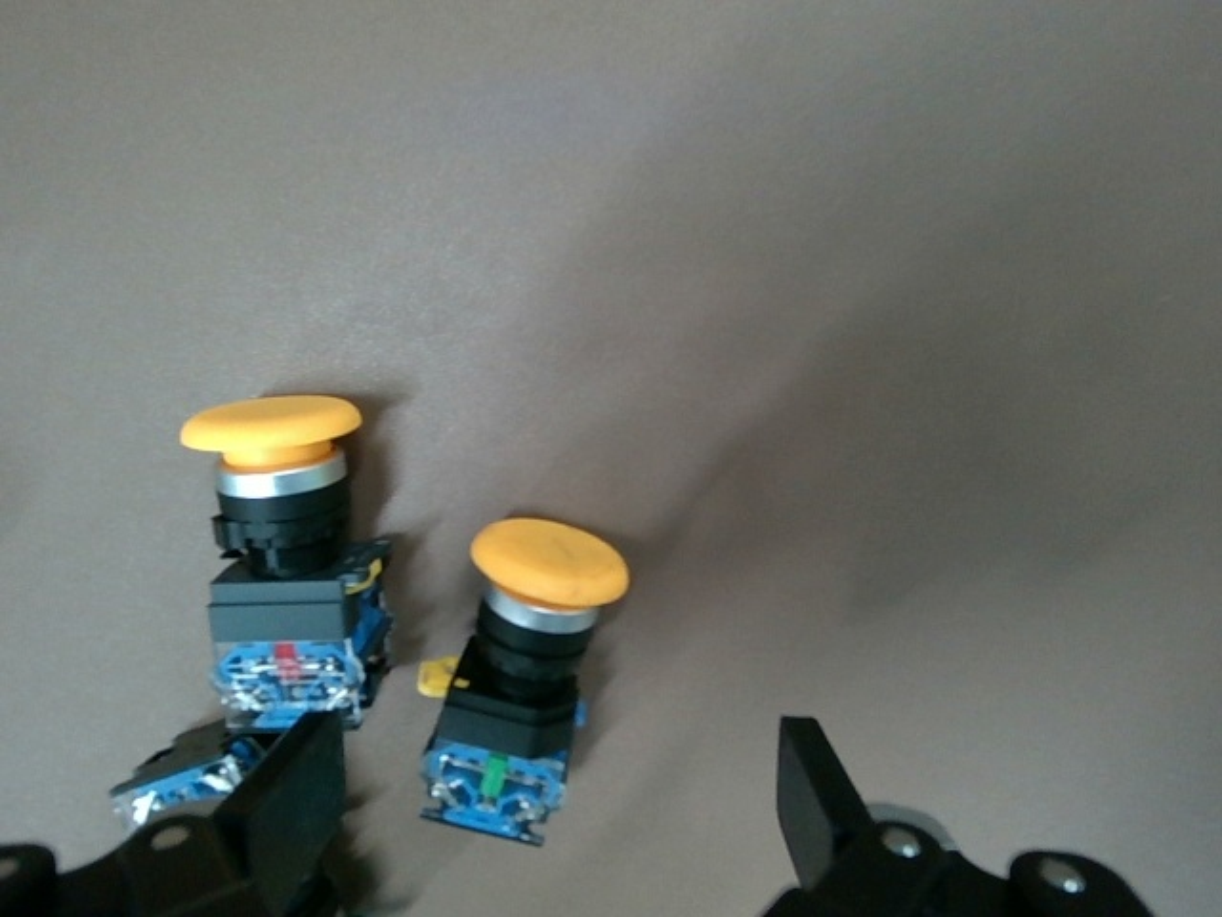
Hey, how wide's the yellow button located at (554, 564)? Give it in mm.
About 38mm.
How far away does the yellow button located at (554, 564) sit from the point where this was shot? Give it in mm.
About 173mm.
